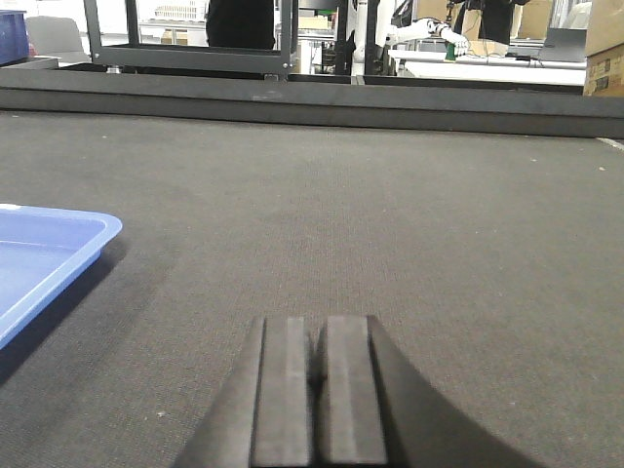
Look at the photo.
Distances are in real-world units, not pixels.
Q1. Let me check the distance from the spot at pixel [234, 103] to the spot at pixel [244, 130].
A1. Approx. 8.8 cm

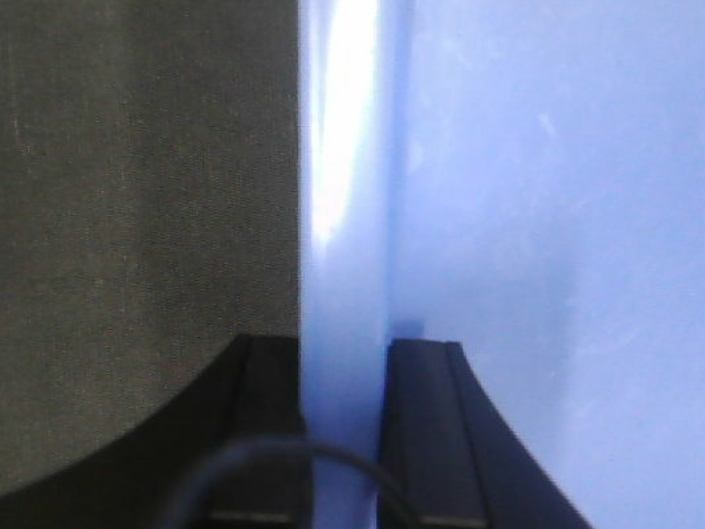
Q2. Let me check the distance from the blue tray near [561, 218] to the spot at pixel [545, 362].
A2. Approx. 3.6 cm

